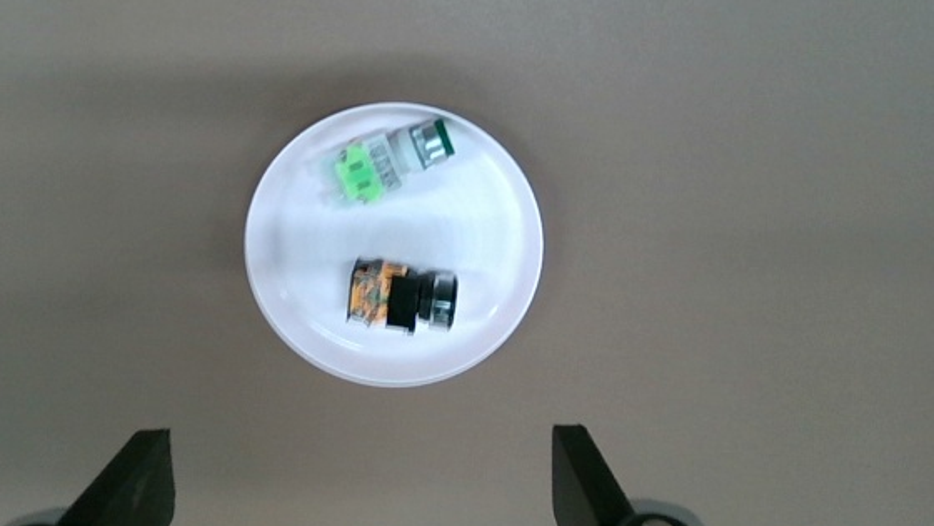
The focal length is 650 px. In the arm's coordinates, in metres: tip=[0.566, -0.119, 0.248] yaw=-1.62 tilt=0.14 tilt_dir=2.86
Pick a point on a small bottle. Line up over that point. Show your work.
Small bottle: at (401, 298)
Going straight down, the gripper lands at: (395, 198)
Offset right in the image ≈ 0.004 m
Offset up in the image ≈ -0.056 m
Image right, in the arm's axes = (cos(yaw), sin(yaw)) = (cos(-1.62), sin(-1.62)) = (-0.049, -0.999)
Image up, in the arm's axes = (-sin(yaw), cos(yaw)) = (0.999, -0.049)
Move = offset right × image right + offset up × image up = 0.004 × (-0.049, -0.999) + (-0.056) × (0.999, -0.049) = (-0.056, -0.001) m
New position = tip + move = (0.566, -0.119) + (-0.056, -0.001) = (0.510, -0.120) m
Distance to move = √((-0.056)² + (-0.001)²) = 0.056 m
Already lined up (within 0.02 m)? 0.056 ≥ 0.02, so no
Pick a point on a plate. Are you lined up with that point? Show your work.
Plate: at (301, 276)
Going straight down, the gripper lands at: (395, 198)
Offset right in the image ≈ -0.062 m
Offset up in the image ≈ -0.052 m
Image right, in the arm's axes = (cos(yaw), sin(yaw)) = (cos(-1.62), sin(-1.62)) = (-0.049, -0.999)
Image up, in the arm's axes = (-sin(yaw), cos(yaw)) = (0.999, -0.049)
Move = offset right × image right + offset up × image up = -0.062 × (-0.049, -0.999) + (-0.052) × (0.999, -0.049) = (-0.049, 0.064) m
New position = tip + move = (0.566, -0.119) + (-0.049, 0.064) = (0.517, -0.055) m
Distance to move = √((-0.049)² + 0.064²) = 0.081 m
Lined up (within 0.02 m)? 0.081 ≥ 0.02, so no
